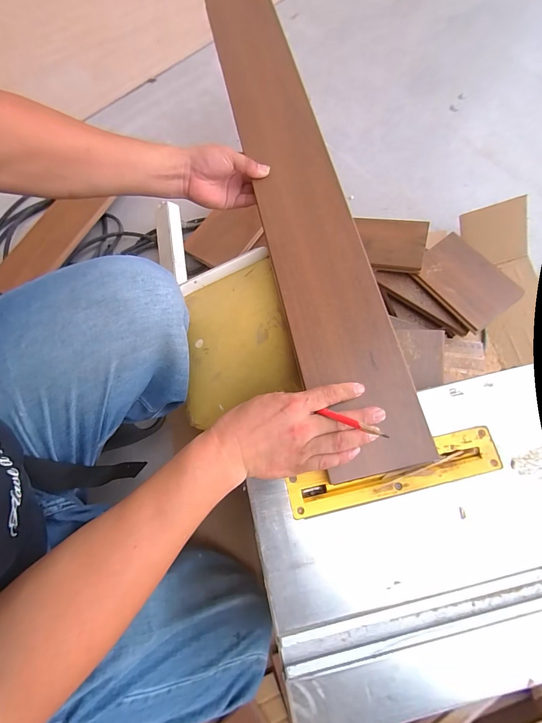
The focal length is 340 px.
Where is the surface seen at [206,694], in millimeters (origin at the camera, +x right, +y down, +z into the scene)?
(-82, 424, 429)

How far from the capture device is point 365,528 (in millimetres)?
365

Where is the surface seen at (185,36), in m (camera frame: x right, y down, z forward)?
(-0.245, -0.937, 0.972)

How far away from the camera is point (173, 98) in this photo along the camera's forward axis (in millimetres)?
1001

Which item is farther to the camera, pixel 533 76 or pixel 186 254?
pixel 533 76

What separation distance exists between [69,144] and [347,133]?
807 millimetres

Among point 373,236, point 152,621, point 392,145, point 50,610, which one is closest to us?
point 50,610

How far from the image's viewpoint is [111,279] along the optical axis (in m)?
0.330

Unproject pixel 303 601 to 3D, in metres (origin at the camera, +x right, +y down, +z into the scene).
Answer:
(0.033, 0.246, 0.346)

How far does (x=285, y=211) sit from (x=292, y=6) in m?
1.130

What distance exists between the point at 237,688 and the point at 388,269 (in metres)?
0.721

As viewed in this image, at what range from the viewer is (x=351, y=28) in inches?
41.84

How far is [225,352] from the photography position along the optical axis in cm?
45.4

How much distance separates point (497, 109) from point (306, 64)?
0.572 metres

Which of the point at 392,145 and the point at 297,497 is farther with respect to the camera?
the point at 392,145

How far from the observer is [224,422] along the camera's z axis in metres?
0.349

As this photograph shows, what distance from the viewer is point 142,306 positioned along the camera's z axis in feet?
1.096

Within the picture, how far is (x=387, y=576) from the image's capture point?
1.153 ft

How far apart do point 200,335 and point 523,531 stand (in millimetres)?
441

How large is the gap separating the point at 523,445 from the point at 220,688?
488mm

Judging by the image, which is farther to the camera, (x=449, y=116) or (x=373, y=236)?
(x=449, y=116)

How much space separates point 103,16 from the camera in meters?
0.835

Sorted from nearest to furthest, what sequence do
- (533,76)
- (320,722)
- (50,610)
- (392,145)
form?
1. (50,610)
2. (320,722)
3. (392,145)
4. (533,76)
